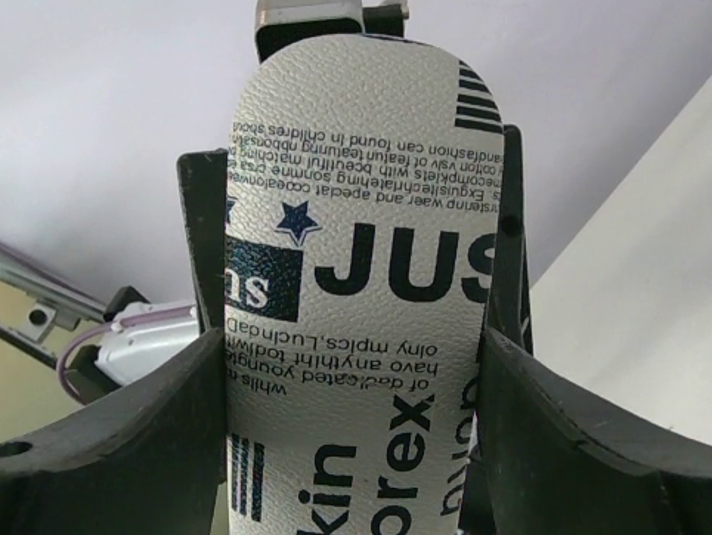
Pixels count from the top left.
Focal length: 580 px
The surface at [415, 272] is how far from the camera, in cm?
~11.7 cm
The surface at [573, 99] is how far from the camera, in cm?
~65.5 cm
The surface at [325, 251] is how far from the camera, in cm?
~11.6 cm
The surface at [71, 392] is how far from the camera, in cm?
~48.0 cm
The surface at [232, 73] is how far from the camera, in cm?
~66.0 cm
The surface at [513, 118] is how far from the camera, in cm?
~67.3 cm
